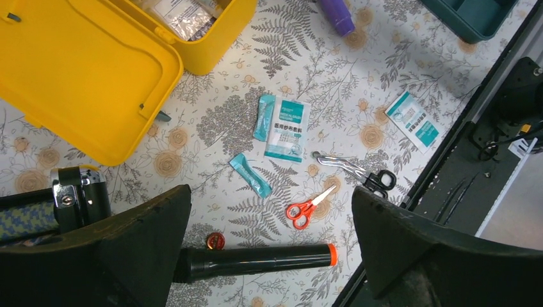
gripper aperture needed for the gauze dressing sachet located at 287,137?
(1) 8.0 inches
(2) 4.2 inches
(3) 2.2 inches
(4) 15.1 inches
(3) 2.2 inches
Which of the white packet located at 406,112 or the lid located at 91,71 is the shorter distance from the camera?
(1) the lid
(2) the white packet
(1) the lid
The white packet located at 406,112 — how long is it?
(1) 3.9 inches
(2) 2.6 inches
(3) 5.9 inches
(1) 3.9 inches
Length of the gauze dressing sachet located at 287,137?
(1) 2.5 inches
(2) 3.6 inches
(2) 3.6 inches
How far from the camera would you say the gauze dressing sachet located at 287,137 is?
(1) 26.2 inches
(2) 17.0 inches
(2) 17.0 inches
